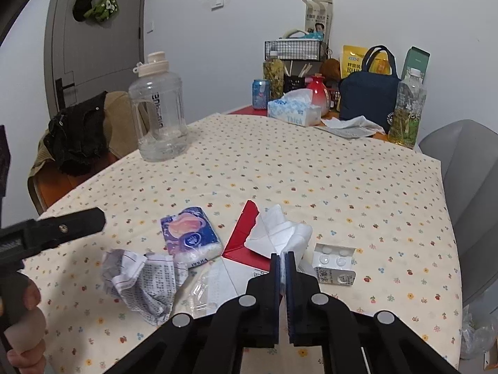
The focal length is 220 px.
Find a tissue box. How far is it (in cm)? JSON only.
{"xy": [293, 112], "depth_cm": 55.3}
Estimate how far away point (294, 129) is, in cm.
54.2
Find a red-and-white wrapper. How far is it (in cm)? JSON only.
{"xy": [243, 239], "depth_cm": 14.1}
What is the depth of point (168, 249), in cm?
19.7
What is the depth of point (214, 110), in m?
1.22
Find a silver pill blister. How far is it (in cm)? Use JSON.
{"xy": [333, 264], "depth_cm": 19.6}
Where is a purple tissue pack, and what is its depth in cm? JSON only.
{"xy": [190, 234], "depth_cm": 21.4}
